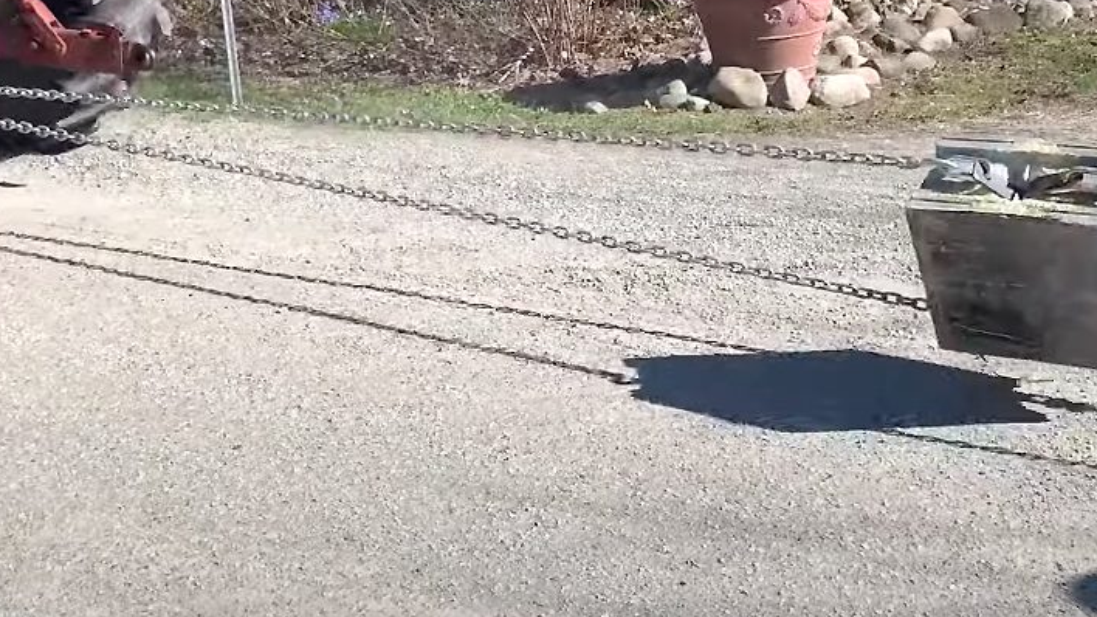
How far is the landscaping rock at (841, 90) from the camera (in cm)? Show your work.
Edge pixels: (812, 95), (870, 88)
Actual span ~ 27.3 cm
Span in pixels = sqrt((870 - 812)**2 + (95 - 88)**2) = 58 px
Focal length ~ 1950 px
Depth = focal length * actual span / span in pixels = 1950 * 27.3 / 58 = 917.8 cm
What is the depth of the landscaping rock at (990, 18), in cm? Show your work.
Edge pixels: (968, 23), (1016, 11)
Actual span ~ 27.4 cm
Span in pixels = sqrt((1016 - 968)**2 + (23 - 11)**2) = 49 px
Depth = focal length * actual span / span in pixels = 1950 * 27.4 / 49 = 1090.4 cm
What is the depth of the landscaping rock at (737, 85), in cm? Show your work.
Edge pixels: (707, 88), (768, 88)
Actual span ~ 28.0 cm
Span in pixels = 768 - 707 = 61 px
Depth = focal length * actual span / span in pixels = 1950 * 28.0 / 61 = 895.1 cm
